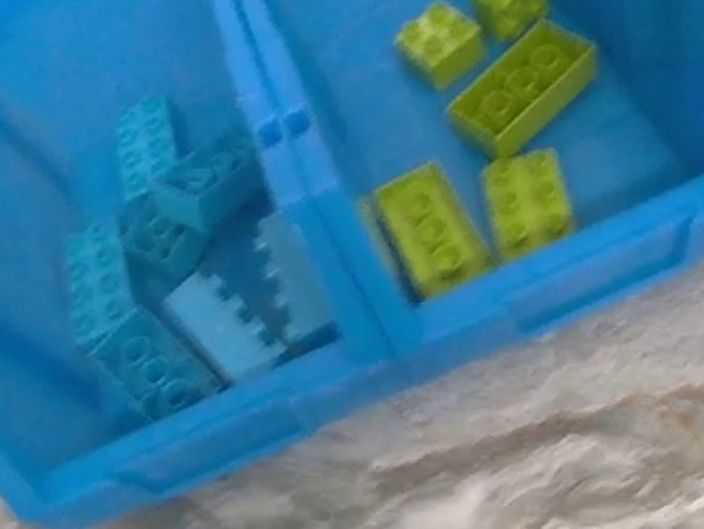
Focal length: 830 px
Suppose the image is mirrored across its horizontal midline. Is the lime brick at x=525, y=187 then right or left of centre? right
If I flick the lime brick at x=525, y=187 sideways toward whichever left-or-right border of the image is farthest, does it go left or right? left
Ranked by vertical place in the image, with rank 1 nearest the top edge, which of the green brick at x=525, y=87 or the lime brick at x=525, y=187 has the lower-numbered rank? the green brick
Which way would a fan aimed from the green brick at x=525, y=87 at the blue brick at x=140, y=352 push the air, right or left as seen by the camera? left
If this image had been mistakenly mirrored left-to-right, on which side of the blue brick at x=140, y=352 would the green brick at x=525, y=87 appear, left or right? left
